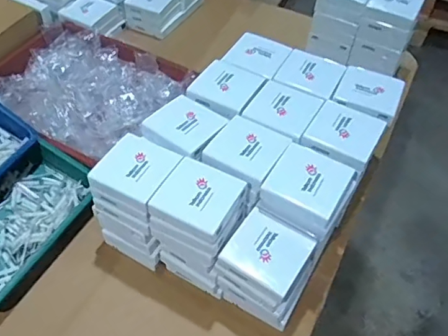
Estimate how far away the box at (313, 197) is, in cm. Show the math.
Opposite edges: (271, 170), (341, 208)
Actual size ≈ 9.6 cm
Size in pixels = √((341 - 271)² + (208 - 170)²) = 80 px
Focal length ≈ 460 px
Depth = focal length × actual size / size in pixels = 460 × 9.6 / 80 = 55.2 cm
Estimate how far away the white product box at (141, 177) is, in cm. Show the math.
Opposite edges: (149, 141), (115, 202)
Actual size ≈ 8.7 cm
Size in pixels = √((149 - 115)² + (202 - 141)²) = 70 px
Depth = focal length × actual size / size in pixels = 460 × 8.7 / 70 = 57.2 cm
